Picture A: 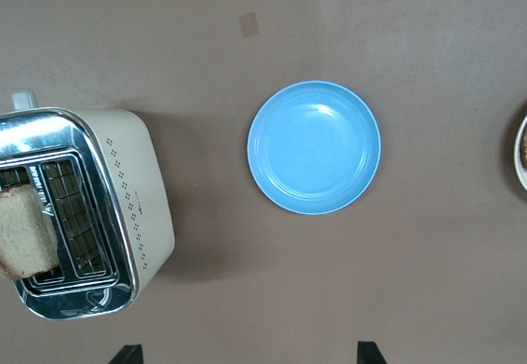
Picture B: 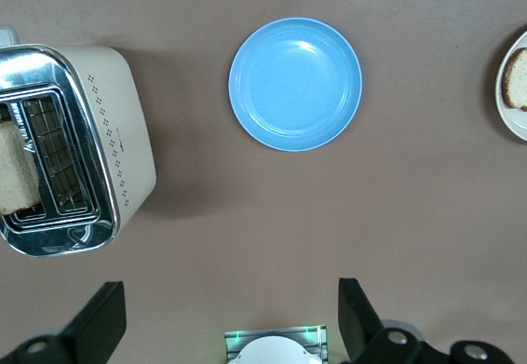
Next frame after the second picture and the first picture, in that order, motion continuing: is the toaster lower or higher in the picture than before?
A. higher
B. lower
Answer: B
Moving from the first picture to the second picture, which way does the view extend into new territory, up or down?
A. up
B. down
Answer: B
